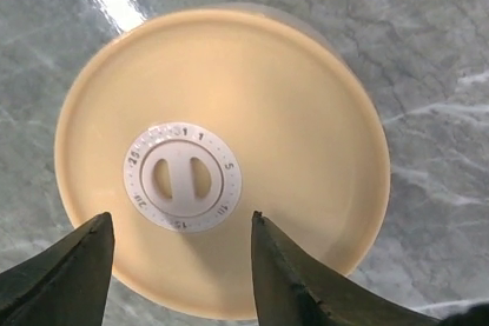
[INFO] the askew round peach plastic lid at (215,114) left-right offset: right 1 centimeter
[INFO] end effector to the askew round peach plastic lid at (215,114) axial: 3 centimeters
